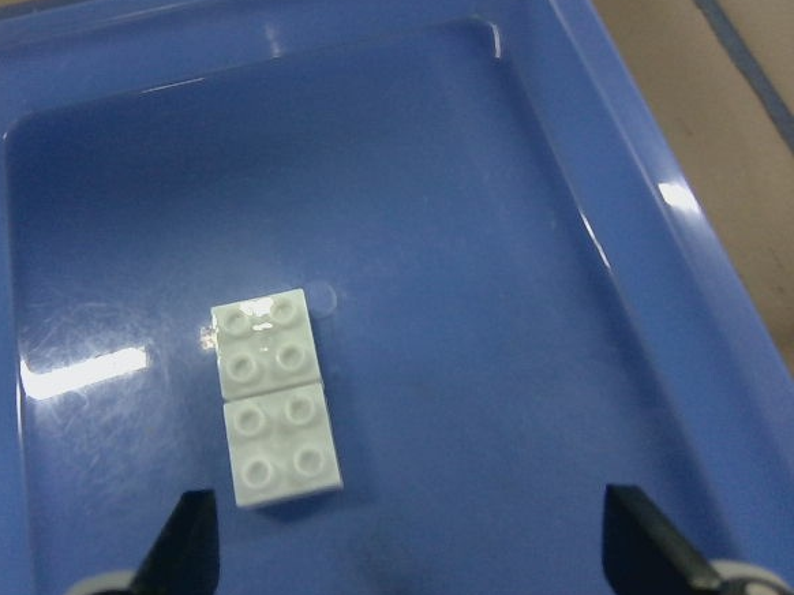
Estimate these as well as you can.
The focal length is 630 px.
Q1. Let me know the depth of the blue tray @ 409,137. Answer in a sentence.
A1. From where the picture was taken, the blue tray @ 409,137 is about 26.2 centimeters away.

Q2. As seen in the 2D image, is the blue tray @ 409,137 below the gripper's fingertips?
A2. No.

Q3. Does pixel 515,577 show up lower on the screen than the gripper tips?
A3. Yes.

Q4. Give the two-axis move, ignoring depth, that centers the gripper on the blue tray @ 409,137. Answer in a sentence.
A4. The gripper is lined up with the blue tray @ 409,137 once it moves 0.8 centimeters to the right and 10.2 centimeters up.

